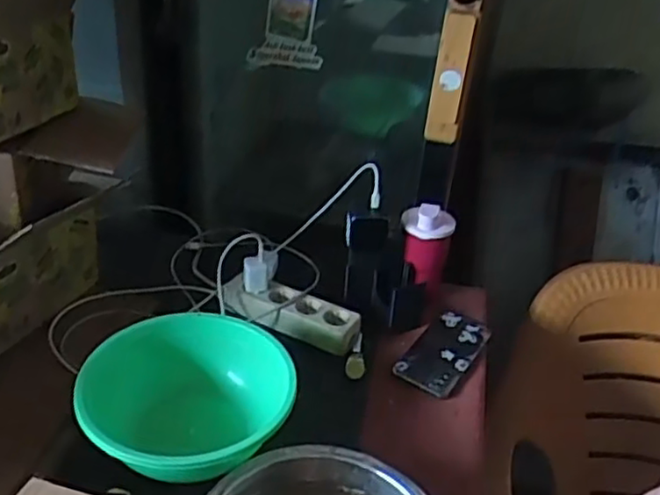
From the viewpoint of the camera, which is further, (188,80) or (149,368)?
(188,80)

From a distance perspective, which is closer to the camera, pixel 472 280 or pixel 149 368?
pixel 149 368

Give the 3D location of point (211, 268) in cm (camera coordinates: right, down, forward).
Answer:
(-18.6, 3.3, 103.9)

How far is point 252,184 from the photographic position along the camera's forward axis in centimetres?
153.3

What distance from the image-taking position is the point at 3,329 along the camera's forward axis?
798 millimetres

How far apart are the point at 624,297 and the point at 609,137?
52.2cm

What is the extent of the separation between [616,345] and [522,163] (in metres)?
0.516

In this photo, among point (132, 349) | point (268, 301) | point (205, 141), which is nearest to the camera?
point (132, 349)

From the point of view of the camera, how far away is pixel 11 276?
80.7 cm

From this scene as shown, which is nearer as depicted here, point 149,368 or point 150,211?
point 149,368

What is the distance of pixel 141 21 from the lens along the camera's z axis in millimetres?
1097

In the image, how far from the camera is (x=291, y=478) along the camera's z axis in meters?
0.666

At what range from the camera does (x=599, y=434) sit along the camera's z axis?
3.759 ft

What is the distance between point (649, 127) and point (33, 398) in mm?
1353

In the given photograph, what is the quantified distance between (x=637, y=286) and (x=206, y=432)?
0.791m

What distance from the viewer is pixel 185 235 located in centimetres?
113.3

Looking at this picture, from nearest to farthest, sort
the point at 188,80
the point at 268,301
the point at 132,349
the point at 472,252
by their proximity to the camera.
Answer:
the point at 132,349 < the point at 268,301 < the point at 188,80 < the point at 472,252

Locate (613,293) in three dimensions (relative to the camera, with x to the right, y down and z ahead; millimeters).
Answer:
(478, 78, 1150)

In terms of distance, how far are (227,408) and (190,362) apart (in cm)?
7.2

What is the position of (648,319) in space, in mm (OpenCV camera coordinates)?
(538, 123, 1158)

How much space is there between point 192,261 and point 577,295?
0.628m

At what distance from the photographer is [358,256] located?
0.979 meters

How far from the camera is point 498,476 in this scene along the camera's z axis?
112.1 cm
